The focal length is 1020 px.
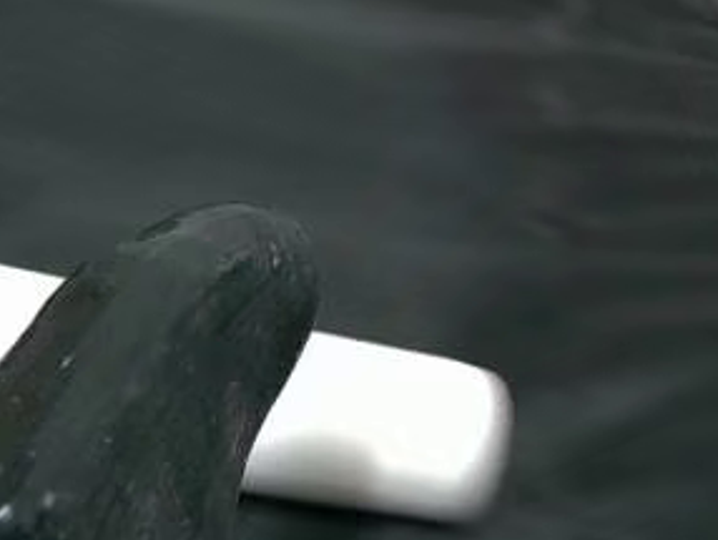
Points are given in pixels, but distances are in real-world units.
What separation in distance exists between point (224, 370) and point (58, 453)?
0.019 metres

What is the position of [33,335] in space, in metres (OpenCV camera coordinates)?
(-0.021, 0.004, 0.074)

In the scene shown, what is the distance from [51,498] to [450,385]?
0.343ft

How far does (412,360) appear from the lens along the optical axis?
6.55 inches

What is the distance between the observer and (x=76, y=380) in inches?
2.71

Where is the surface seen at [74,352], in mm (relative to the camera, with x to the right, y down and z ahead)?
(-18, 5, 71)

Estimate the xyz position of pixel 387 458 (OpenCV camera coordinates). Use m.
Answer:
(0.005, 0.027, 0.155)

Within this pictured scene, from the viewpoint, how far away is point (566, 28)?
0.321 m

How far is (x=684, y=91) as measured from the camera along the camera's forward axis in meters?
0.300

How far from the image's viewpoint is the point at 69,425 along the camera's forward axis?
6.6 centimetres

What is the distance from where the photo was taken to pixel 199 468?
0.080 m

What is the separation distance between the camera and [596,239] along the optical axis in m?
0.228

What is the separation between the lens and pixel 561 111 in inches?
10.74

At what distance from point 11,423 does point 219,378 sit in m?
0.018

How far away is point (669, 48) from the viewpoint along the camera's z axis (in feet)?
1.070
